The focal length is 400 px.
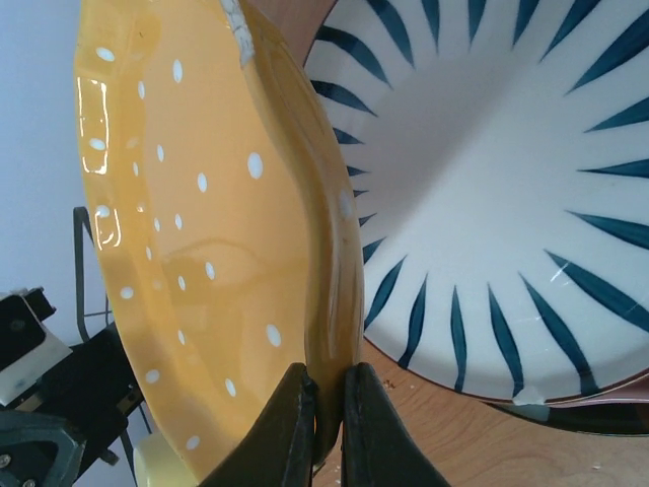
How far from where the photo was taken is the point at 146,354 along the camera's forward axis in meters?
0.204

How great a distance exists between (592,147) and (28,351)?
342 millimetres

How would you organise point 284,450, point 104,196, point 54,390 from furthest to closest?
point 54,390, point 104,196, point 284,450

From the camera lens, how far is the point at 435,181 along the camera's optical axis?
18.3 cm

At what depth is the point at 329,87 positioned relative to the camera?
8.50 inches

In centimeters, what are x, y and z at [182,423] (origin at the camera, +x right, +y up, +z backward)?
(-6.5, -8.3, -18.0)

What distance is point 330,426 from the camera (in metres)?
0.080

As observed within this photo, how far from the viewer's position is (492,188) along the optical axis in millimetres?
165

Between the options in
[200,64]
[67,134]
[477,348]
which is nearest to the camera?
[200,64]

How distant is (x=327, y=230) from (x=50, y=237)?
2.353 ft

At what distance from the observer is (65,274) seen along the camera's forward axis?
717mm

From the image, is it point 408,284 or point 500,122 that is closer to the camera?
point 500,122

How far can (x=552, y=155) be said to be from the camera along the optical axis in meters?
0.146

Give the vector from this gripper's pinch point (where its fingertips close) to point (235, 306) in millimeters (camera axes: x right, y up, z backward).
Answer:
(-36, 7, -58)

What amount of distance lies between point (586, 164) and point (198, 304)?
0.538 feet

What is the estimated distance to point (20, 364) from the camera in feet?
0.866

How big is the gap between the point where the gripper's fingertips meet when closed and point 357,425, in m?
0.031

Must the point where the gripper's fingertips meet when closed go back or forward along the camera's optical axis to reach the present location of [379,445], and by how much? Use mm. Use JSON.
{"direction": "back", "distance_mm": 39}

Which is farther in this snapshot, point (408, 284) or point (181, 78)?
point (408, 284)

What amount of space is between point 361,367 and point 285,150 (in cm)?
4.8

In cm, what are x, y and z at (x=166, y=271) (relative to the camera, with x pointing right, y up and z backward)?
(-7.8, -1.5, -19.6)

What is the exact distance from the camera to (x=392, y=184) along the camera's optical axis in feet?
0.660

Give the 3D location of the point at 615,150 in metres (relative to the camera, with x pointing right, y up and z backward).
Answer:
(0.098, 0.031, -0.132)

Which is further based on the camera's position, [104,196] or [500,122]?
[104,196]

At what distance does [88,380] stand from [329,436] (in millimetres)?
275

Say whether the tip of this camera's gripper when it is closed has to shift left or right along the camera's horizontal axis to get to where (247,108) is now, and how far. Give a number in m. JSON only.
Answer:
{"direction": "left", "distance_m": 0.025}
